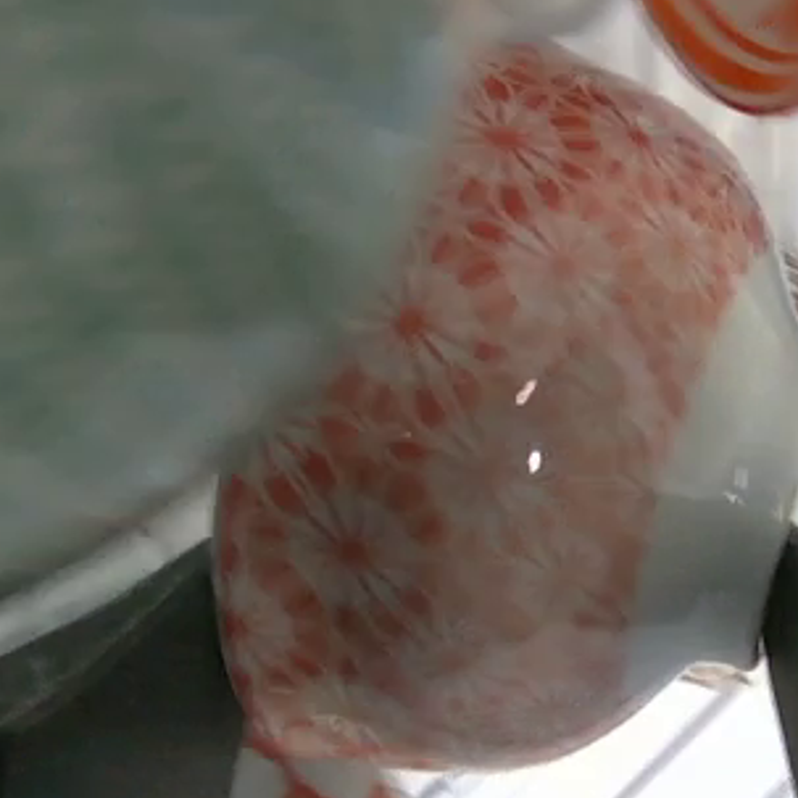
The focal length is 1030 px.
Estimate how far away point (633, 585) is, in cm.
11.0
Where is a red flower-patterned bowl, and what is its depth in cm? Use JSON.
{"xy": [478, 430], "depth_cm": 10.3}
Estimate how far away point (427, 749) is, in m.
0.115
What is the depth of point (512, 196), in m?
0.109
